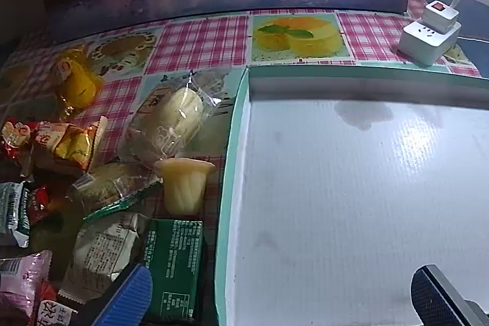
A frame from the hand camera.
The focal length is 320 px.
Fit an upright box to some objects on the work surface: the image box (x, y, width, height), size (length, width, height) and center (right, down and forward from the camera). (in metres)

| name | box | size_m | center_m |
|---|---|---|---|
| plastic-wrapped bread | [154, 158, 62, 58] | [0.045, 0.035, 0.037] | [-0.044, 0.021, 0.231] |
| plastic-wrapped bread | [126, 75, 94, 91] | [0.072, 0.056, 0.054] | [-0.062, -0.027, 0.259] |

